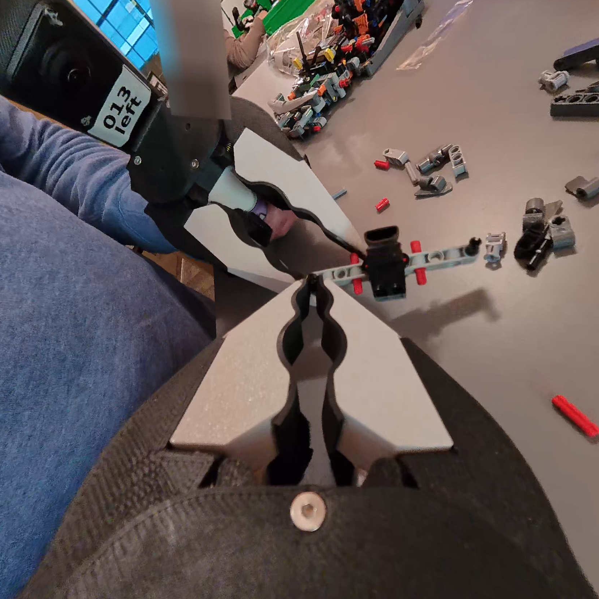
1. Give me the range from the camera to point (309, 351).
Options: 0.198m | 0.282m
0.198m
2. What is the true 3D distance from point (121, 60) to point (525, 137)?
Options: 0.227m | 0.402m
0.227m
3. Along the viewing direction, how far away is point (577, 374)?
Options: 0.110m | 0.055m | 0.220m | 0.027m
0.110m
4. Find the distance between point (525, 137) and the camera.
Options: 0.376m | 0.177m | 0.258m
0.177m
5. So how far away from us is point (260, 44) in this picture?
Options: 1.837m | 3.823m
1.837m
6. Given 0.1m, is point (223, 278) nearer the camera than that?
Options: Yes | No
No
7. Between point (501, 137) and point (121, 60), what's closest to the camera?
Options: point (121, 60) | point (501, 137)
point (121, 60)
